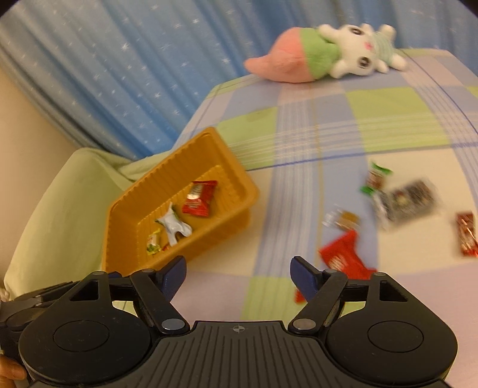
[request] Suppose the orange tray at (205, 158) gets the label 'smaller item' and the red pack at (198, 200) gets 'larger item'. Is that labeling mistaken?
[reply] yes
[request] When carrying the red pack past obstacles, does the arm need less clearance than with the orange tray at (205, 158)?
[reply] yes
